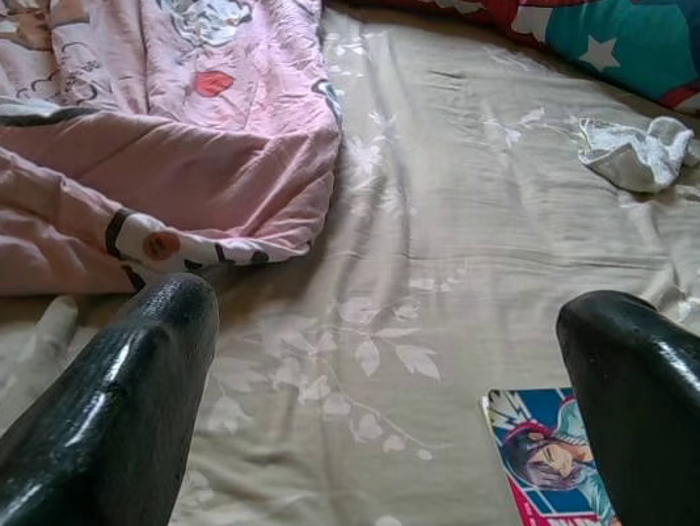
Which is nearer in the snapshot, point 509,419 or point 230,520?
point 230,520

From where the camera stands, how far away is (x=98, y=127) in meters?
0.457

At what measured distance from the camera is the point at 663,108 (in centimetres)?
86.4

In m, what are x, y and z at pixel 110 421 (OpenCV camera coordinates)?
(-0.028, 0.018, 0.060)

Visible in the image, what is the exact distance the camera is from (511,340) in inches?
18.87

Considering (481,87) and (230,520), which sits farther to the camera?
(481,87)

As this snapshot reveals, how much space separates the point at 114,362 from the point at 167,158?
45.0 centimetres

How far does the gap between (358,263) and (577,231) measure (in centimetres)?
28.3

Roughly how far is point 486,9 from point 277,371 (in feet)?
2.769

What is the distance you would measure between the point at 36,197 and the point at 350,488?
337mm

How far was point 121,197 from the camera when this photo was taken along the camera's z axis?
18.16 inches

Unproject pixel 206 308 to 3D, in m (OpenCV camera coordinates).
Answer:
(-0.026, 0.008, 0.096)

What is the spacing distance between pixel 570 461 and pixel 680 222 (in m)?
0.441

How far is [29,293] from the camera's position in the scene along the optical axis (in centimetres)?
41.9

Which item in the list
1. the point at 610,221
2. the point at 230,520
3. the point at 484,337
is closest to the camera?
the point at 230,520

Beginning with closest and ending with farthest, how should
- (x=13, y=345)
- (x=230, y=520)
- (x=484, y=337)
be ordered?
(x=230, y=520) < (x=13, y=345) < (x=484, y=337)

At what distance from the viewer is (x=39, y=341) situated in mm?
391

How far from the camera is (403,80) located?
826mm

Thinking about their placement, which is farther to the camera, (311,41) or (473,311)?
(311,41)

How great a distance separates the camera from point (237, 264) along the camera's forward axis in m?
0.463

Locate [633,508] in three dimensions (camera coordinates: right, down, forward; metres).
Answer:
(0.042, 0.037, 0.076)

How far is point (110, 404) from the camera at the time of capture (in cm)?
6.1

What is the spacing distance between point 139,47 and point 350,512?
66.4cm
